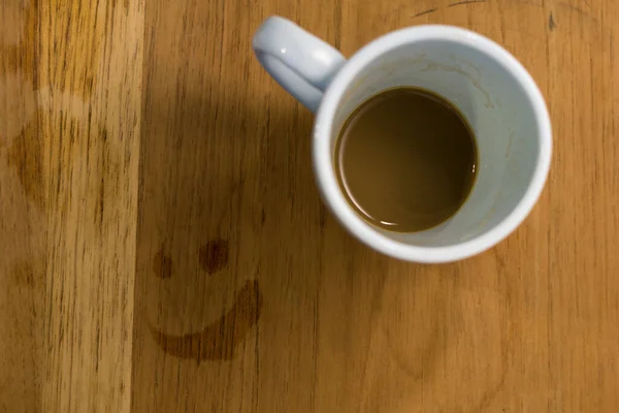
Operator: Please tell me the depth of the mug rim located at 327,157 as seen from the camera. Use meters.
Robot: 0.292 m
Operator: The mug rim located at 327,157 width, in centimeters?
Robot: 8.3 cm
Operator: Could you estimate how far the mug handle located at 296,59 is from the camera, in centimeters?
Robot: 29.4 cm
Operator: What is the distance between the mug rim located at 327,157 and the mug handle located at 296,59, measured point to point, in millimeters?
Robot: 37 mm
